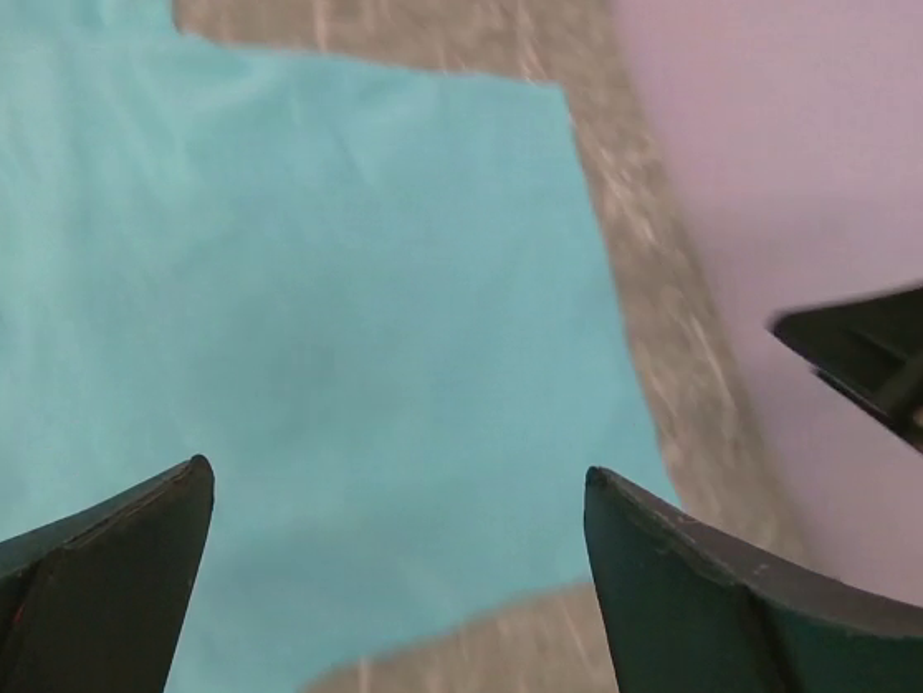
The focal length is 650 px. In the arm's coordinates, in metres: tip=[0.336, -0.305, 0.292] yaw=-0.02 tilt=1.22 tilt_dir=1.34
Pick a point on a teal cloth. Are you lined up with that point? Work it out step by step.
Teal cloth: at (318, 273)
Going straight down, the gripper lands at: (183, 542)
Offset right in the image ≈ 0.071 m
Offset up in the image ≈ 0.190 m
Image right, in the arm's axes = (cos(yaw), sin(yaw)) = (cos(-0.02), sin(-0.02)) = (1.000, -0.020)
Image up, in the arm's axes = (-sin(yaw), cos(yaw)) = (0.020, 1.000)
Move = offset right · image right + offset up · image up = 0.071 · (1.000, -0.020) + 0.190 · (0.020, 1.000) = (0.075, 0.189) m
Target = tip + move = (0.336, -0.305) + (0.075, 0.189) = (0.411, -0.116) m
Length of the move = √(0.075² + 0.189²) = 0.203 m
Lined up (within 0.02 m)? 0.203 ≥ 0.02, so no
